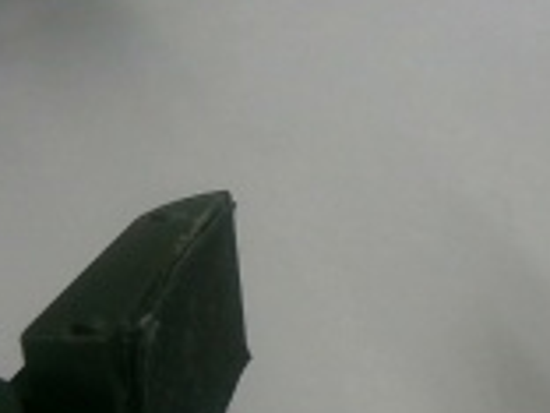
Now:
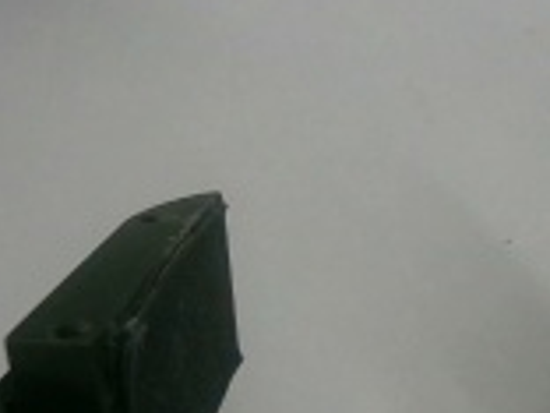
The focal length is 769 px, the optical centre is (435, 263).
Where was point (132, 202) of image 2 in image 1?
hidden
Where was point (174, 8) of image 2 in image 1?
[254, 86]
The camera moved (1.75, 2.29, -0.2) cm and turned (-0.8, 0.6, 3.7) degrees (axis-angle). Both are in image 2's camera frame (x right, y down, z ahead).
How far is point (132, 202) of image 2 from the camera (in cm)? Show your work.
In image 1: hidden, so can't triangulate
Depth by eye ≈ 18.6 cm
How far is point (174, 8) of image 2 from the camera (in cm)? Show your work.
In image 1: (254, 86)
Lens distortion: small
Corrected for the turn = (254, 86) rotated by (0.8, -0.6, -3.7) degrees = (233, 87)
Disparity in y = 87 − 8 = 79 px
Pixels from centre = 87 − 263 = -176 px
Depth = (focal length × move down − pixels from centre × move ahead) / disparity = (769 × 2.29 − (-176) × (-0.2)) / 79 = (1761.01 − 35.2) / 79 = 1725.81 / 79 = 21.8 cm
